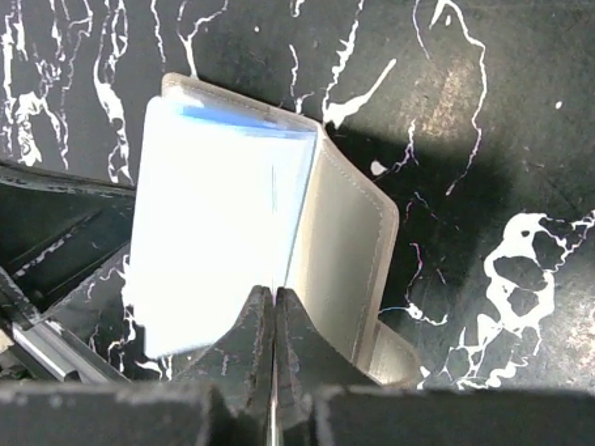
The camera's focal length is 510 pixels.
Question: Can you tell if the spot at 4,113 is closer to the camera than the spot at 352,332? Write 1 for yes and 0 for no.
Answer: 0

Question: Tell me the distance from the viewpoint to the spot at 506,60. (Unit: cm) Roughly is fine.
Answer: 16

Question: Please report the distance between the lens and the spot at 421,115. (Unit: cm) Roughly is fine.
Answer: 18

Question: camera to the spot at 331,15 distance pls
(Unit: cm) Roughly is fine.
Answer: 19

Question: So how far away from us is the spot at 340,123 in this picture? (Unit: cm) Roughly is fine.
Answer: 20

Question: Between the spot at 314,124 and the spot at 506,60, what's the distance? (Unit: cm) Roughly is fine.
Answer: 7

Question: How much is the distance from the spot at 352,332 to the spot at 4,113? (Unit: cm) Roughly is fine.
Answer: 28

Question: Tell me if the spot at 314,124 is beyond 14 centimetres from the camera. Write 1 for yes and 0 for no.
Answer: 1

